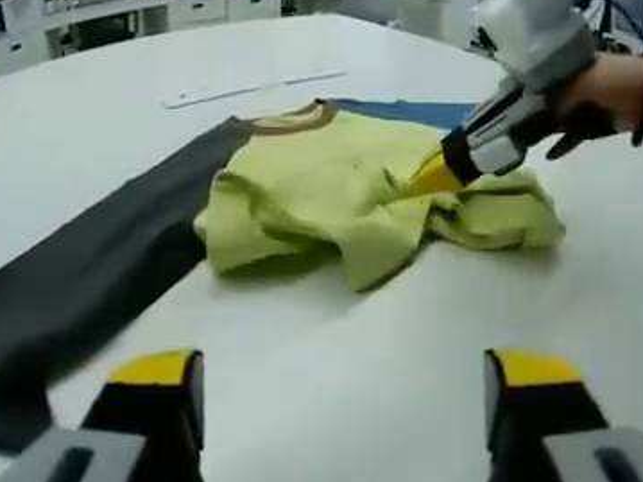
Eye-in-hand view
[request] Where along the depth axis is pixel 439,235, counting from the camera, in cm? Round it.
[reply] Roughly 27 cm.
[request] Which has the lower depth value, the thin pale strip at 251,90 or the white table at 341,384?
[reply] The white table is nearer.
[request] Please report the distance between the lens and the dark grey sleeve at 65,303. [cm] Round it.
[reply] Its depth is about 20 cm.
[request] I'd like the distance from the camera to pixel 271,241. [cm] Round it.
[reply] Pixel 271,241 sits about 23 cm away.
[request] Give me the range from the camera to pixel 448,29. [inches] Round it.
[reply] That's 140 in.
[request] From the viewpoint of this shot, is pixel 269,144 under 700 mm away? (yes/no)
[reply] Yes.
